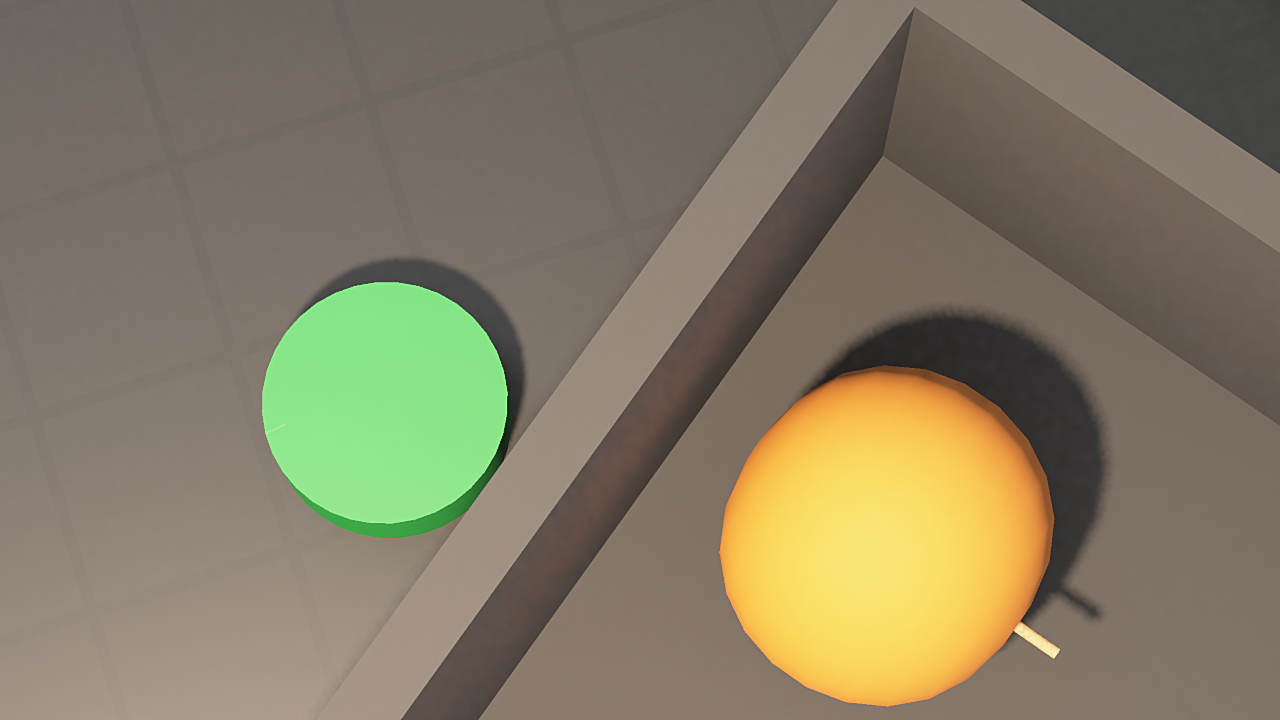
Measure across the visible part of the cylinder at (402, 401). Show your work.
Actual size ≈ 5.3 cm
Edges: (282, 470), (494, 349)
Size in the image = √((494 - 282)² + (470 - 349)²) = 244 px
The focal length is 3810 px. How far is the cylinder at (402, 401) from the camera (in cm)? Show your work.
Depth = focal length × actual size / size in the image = 3810 × 5.3 / 244 = 82.8 cm
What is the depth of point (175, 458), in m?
0.845
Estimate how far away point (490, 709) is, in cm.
83.0
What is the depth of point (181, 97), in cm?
86.1
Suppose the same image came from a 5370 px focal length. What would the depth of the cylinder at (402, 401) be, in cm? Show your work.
Depth = focal length × actual size / size in the image = 5370 × 5.3 / 244 = 116.6 cm
